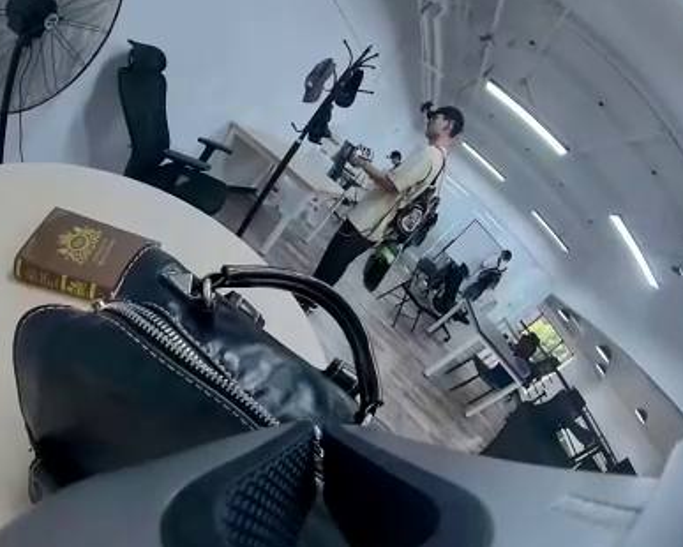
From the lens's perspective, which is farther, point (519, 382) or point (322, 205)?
point (322, 205)

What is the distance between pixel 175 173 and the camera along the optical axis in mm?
1307

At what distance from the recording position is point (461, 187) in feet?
16.57

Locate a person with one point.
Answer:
(399,196)

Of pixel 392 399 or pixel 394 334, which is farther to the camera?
pixel 394 334

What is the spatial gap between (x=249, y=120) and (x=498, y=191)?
469.3 centimetres

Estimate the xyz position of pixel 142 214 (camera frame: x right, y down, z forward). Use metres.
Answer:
(-0.503, -0.161, 0.569)

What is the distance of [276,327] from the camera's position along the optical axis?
2.029 ft

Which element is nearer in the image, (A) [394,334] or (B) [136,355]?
(B) [136,355]

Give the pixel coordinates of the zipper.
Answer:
(196, 355)

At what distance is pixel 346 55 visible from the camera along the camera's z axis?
2.38 metres

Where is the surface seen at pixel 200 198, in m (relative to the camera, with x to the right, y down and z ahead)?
(-0.826, -0.460, 1.432)

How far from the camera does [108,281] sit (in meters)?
0.34

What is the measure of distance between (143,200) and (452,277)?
4.02m

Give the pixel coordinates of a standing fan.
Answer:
(34,11)

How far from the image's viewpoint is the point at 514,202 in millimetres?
4733

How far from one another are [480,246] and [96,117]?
5481 mm

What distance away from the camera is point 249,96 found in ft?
6.46

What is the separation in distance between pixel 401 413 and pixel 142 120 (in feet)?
9.29

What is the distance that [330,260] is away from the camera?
6.343ft
